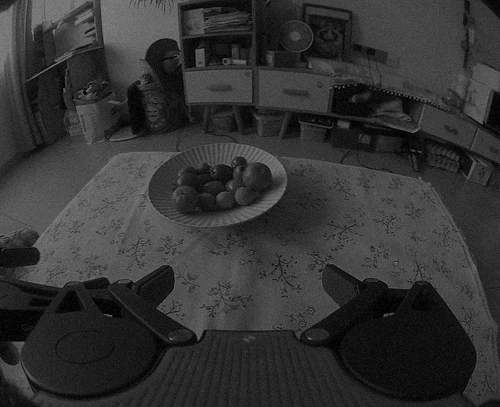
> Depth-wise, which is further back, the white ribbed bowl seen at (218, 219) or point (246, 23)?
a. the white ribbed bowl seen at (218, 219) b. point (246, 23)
b.
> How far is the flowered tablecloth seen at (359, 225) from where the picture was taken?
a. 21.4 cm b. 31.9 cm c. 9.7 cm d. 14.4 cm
b.
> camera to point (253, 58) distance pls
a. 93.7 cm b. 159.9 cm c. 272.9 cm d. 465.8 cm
a.
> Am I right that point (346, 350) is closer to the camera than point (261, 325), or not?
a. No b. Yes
b.
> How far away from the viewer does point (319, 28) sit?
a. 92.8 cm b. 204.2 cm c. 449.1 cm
a.
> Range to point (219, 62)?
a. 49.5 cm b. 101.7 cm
b.
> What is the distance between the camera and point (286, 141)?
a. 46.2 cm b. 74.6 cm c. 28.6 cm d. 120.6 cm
d.
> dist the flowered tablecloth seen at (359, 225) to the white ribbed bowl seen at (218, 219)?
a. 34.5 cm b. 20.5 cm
b.
